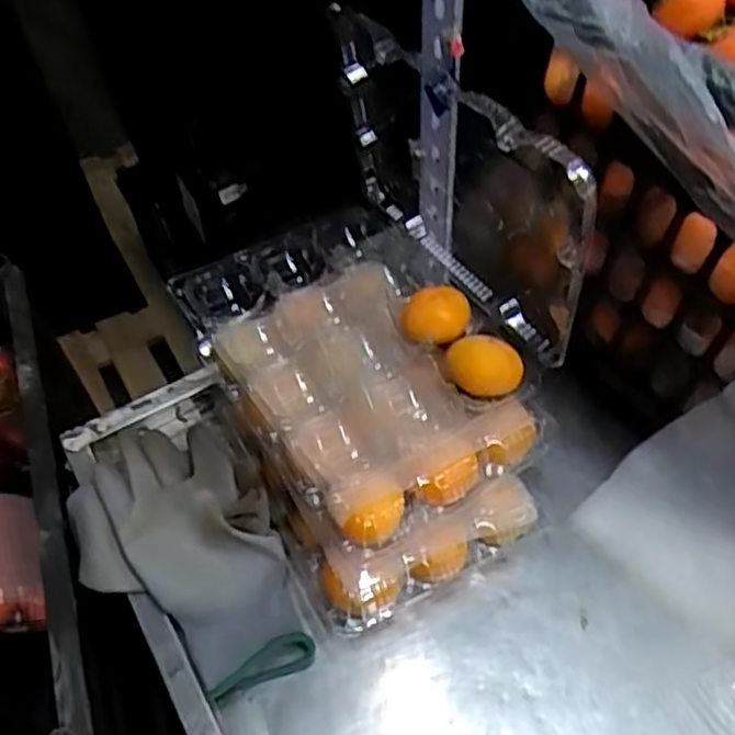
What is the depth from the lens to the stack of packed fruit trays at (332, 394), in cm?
56.0
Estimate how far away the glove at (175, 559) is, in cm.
54.4
